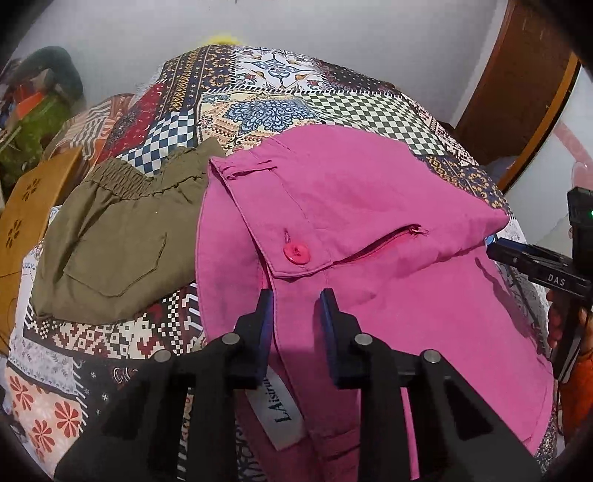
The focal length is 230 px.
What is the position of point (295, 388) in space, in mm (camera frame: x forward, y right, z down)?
(90, -1, 69)

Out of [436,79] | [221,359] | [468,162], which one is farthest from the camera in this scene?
[436,79]

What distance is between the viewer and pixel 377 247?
0.527ft

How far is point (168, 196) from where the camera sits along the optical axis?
20.3 centimetres

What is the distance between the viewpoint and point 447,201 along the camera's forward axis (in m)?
0.216

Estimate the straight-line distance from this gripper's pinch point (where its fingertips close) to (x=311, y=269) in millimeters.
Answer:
19

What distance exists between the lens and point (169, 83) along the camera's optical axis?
0.339m

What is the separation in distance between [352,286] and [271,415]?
9.3cm

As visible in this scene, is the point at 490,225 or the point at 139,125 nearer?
the point at 490,225

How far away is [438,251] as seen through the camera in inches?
6.54

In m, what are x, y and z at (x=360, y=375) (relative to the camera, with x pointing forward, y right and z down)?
(0.064, 0.021, 0.045)

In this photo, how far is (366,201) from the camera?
0.613 feet

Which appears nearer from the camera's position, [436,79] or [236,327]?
[236,327]

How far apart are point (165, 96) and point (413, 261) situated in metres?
0.480

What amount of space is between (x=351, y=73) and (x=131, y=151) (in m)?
0.504

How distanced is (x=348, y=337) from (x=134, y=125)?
445mm

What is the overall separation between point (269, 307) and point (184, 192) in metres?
0.161

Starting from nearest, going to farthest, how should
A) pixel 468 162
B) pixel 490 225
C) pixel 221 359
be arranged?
pixel 221 359 < pixel 490 225 < pixel 468 162

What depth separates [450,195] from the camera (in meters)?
0.230

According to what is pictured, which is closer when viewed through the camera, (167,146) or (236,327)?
(236,327)

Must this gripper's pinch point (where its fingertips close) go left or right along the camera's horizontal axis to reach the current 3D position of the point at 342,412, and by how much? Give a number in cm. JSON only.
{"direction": "right", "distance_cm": 2.2}

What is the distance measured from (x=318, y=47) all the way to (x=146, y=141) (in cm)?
128.9

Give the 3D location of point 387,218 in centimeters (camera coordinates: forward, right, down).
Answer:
(16.8, 7.0, -1.6)

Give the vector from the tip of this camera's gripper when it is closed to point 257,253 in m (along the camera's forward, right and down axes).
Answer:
(0.003, -0.024, -0.026)

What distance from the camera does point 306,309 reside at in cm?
12.0

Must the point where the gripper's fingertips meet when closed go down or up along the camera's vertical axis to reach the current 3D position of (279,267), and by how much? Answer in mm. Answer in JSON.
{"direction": "up", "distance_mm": 19}

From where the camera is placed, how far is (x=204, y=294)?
110 mm
